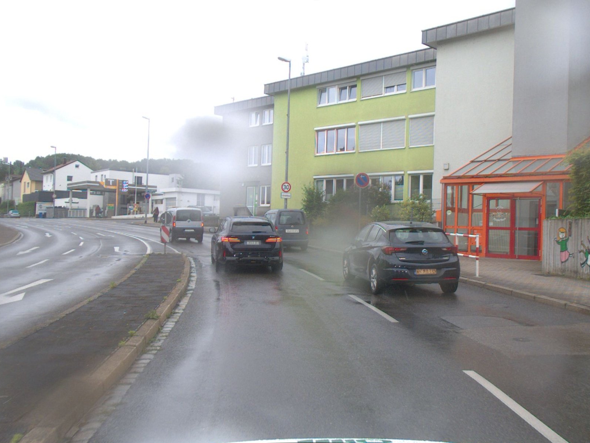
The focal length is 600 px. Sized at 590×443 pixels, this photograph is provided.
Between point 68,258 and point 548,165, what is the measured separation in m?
18.3

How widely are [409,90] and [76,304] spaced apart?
2891cm

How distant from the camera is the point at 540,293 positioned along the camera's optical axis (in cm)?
1105

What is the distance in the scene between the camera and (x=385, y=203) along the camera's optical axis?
98.4 feet

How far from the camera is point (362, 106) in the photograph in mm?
38672

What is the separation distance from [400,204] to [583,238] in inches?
752

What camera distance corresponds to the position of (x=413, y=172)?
3566 centimetres

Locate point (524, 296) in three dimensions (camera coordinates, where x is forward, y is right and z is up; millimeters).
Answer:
(11377, 4436, -1388)

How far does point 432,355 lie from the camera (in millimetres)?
11196

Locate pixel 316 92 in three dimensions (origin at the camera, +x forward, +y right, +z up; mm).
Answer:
(41741, 1515, 8592)

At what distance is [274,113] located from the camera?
4466 centimetres

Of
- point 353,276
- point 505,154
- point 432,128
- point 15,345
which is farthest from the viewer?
point 432,128

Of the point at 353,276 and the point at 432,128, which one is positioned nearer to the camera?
the point at 353,276

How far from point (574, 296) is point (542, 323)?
94.6 inches

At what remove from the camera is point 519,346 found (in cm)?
728

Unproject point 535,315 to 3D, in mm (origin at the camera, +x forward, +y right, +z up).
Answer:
(9468, 3877, -1434)

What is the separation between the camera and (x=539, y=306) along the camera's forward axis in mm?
10325

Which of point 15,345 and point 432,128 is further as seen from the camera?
point 432,128

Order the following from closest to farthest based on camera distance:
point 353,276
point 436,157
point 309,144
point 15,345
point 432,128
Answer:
point 15,345, point 353,276, point 436,157, point 432,128, point 309,144

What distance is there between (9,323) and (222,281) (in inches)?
270

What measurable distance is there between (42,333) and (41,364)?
1.73 metres

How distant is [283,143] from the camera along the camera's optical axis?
44.0m
